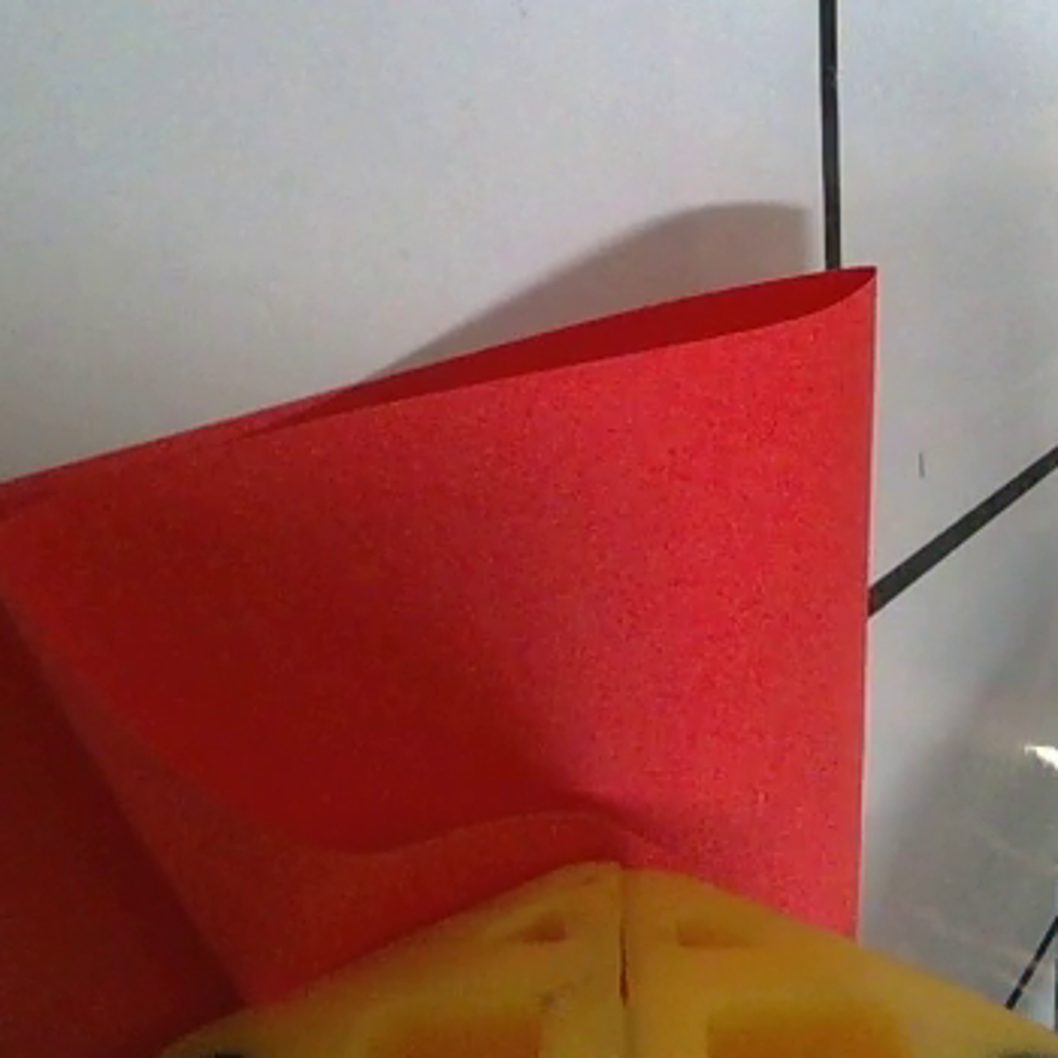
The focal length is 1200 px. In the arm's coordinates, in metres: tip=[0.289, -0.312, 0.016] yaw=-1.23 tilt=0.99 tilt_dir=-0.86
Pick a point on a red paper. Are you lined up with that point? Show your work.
Red paper: at (509, 584)
Where the gripper would land if it went straight down: (535, 906)
Error right in the picture ~ -0.008 m
Error up in the picture ~ 0.028 m
Picture right, in the arm's axes = (cos(yaw), sin(yaw)) = (cos(-1.23), sin(-1.23)) = (0.334, -0.942)
Picture up, in the arm's axes = (-sin(yaw), cos(yaw)) = (0.942, 0.334)
Move = error right * picture right + error up * picture up = -0.008 * (0.334, -0.942) + 0.028 * (0.942, 0.334) = (0.024, 0.017) m
New position = tip + move = (0.289, -0.312) + (0.024, 0.017) = (0.313, -0.295) m
Length of the move = sqrt(0.024**2 + 0.017**2) = 0.029 m
Lined up (within 0.02 m)? 0.029 >= 0.02, so no
